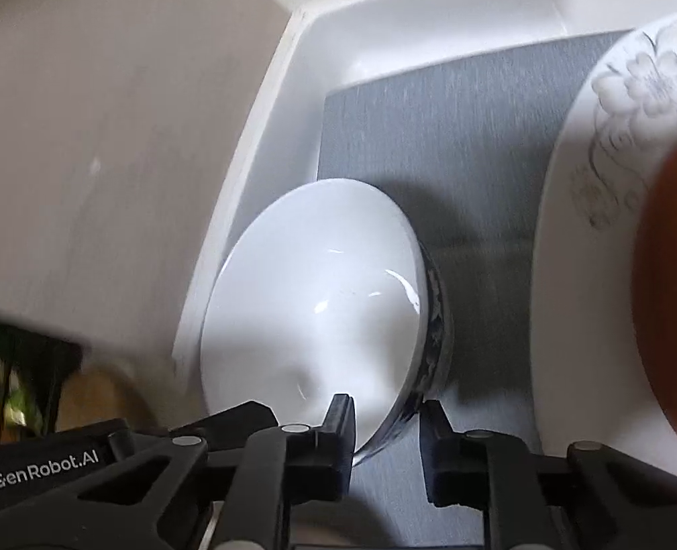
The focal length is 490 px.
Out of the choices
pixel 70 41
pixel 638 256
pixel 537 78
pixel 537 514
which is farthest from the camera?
pixel 537 78

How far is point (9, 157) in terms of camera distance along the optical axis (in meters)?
0.17

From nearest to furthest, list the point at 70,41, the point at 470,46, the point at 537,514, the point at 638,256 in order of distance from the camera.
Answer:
the point at 537,514 < the point at 638,256 < the point at 70,41 < the point at 470,46

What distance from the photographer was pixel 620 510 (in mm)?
58

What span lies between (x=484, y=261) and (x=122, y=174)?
0.17 m

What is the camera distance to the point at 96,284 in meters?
0.21

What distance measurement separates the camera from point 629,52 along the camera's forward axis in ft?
0.50

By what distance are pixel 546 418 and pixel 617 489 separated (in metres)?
0.07

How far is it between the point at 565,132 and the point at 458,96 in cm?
8.4

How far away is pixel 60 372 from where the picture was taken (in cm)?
45.3

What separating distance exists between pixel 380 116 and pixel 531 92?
8.4 cm

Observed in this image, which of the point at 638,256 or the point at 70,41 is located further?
the point at 70,41

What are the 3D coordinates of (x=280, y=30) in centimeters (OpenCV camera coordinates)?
(-3.7, -14.6, 27.5)

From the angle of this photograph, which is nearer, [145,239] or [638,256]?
[638,256]

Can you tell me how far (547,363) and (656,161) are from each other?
8.8 cm

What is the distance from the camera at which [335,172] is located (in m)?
0.27

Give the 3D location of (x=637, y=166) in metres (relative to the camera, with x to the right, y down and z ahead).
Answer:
(0.108, -0.041, 0.157)

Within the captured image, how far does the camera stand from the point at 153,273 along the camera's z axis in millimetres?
236

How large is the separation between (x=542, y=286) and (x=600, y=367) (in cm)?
3.3

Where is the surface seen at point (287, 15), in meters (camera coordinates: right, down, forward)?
(-0.034, -0.158, 0.276)

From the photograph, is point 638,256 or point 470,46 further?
point 470,46

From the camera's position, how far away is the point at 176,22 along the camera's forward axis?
0.22 metres

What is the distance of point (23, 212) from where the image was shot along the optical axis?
18.3 cm
